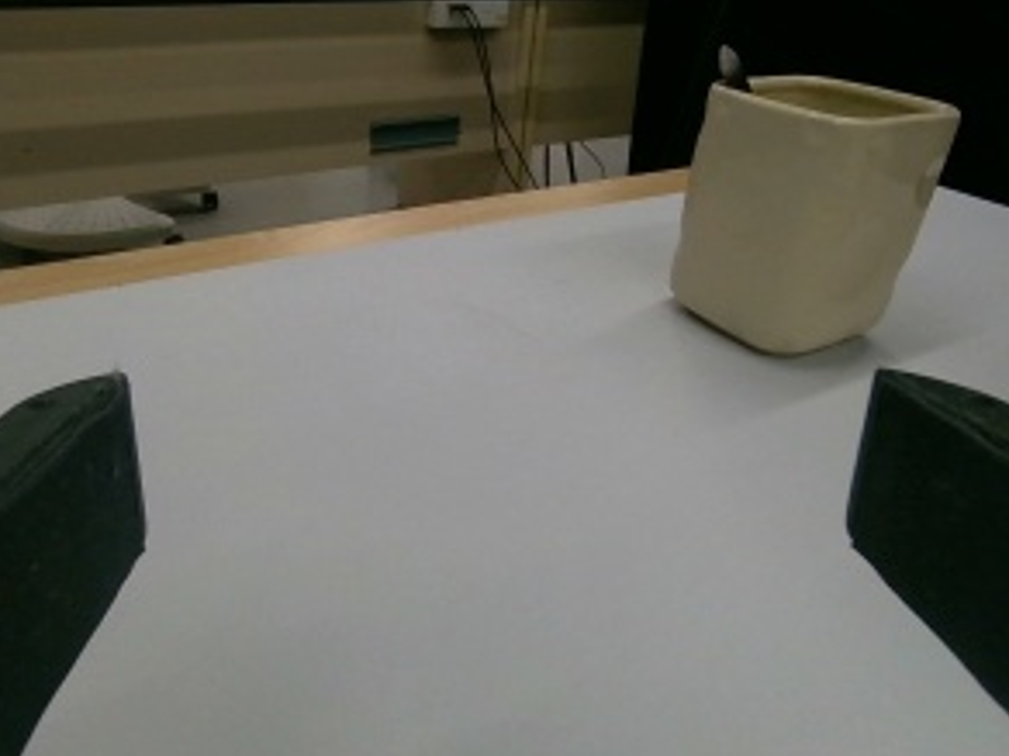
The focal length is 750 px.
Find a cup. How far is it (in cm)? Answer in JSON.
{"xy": [810, 208], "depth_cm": 29.9}
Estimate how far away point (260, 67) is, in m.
1.381
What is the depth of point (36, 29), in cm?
119.2
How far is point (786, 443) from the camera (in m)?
0.285
